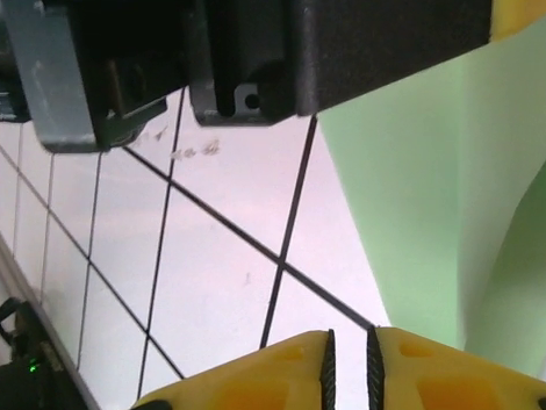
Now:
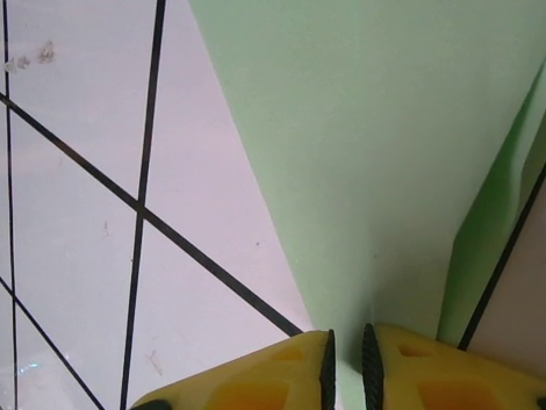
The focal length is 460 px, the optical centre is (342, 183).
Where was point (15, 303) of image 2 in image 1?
[148, 340]
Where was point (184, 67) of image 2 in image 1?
[328, 166]
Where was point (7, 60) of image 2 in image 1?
[175, 151]
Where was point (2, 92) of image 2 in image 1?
[166, 173]
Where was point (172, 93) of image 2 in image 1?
[317, 182]
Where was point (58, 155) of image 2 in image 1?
[211, 221]
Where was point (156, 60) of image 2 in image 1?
[305, 160]
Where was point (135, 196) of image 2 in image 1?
[277, 254]
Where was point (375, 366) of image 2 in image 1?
on the gripper
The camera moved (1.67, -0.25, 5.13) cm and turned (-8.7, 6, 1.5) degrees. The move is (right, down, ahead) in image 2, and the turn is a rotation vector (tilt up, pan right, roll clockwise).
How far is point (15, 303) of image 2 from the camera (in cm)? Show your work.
In image 1: (148, 340)
Lens distortion: small
Without the rotation = (148, 340) rotated by (8.7, -6, -1.5) degrees = (101, 277)
Shift in x = 101 − 15 = 86 px
Pixels from centre = 101 − 342 = -241 px
Depth = (focal length × move right − pixels from centre × move ahead) ÷ shift = (460 × 1.67 − (-241) × 5.13) ÷ 86 = (768.2 − (-1236.33)) ÷ 86 = 2004.53 ÷ 86 = 23.3 cm
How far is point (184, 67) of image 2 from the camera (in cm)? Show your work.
In image 1: (328, 166)
Lens distortion: small
Without the rotation = (328, 166) rotated by (8.7, -6, -1.5) degrees = (277, 96)
Shift in x = 277 − 184 = 93 px
Pixels from centre = 277 − 342 = -65 px
Depth = (focal length × move right − pixels from centre × move ahead) ÷ shift = (460 × 1.67 − (-65) × 5.13) ÷ 93 = (768.2 − (-333.45)) ÷ 93 = 1101.65 ÷ 93 = 11.8 cm
